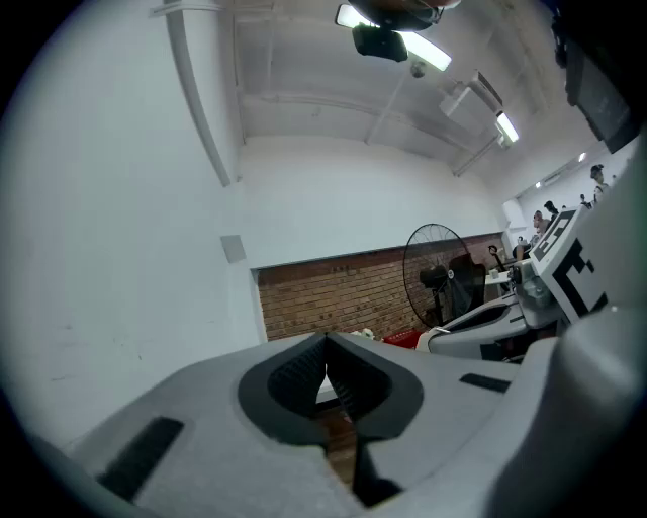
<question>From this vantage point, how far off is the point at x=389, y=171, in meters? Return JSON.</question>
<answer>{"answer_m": 1.84}</answer>
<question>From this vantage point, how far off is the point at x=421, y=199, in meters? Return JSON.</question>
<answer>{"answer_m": 1.85}</answer>
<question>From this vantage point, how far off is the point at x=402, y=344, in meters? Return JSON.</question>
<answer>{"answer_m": 1.20}</answer>
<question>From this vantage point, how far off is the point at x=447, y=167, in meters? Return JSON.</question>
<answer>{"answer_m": 2.43}</answer>
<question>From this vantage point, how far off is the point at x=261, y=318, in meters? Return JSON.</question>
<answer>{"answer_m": 1.19}</answer>
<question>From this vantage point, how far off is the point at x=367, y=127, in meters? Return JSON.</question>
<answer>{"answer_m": 1.74}</answer>
